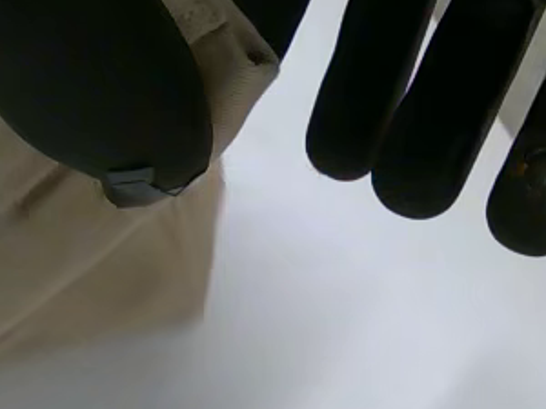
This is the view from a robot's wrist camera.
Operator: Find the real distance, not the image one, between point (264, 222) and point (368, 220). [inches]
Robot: 3.3 inches.
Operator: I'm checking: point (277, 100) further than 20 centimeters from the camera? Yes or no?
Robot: Yes.
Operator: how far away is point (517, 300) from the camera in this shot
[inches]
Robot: 18.7 inches.
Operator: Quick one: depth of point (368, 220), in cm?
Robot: 40.1 centimeters.
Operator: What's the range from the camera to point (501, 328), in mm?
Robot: 439 millimeters.
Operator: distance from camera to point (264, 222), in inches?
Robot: 13.4 inches.
